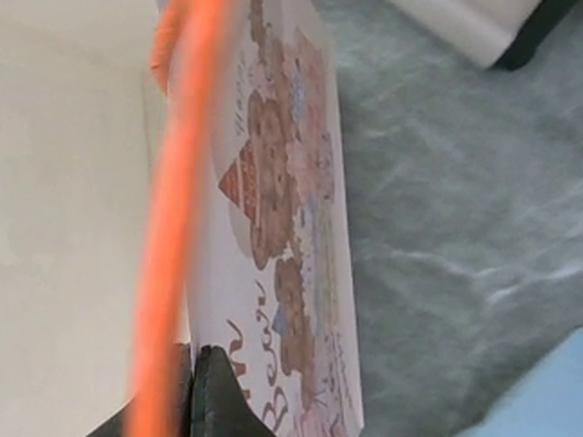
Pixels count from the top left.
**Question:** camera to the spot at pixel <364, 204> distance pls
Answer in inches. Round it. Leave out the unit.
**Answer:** 17

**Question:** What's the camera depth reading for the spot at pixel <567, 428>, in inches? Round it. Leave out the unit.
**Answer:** 16

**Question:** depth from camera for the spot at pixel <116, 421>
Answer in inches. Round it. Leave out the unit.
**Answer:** 4

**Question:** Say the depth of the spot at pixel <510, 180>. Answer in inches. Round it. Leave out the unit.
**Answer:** 17

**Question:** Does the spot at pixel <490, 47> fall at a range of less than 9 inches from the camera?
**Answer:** no

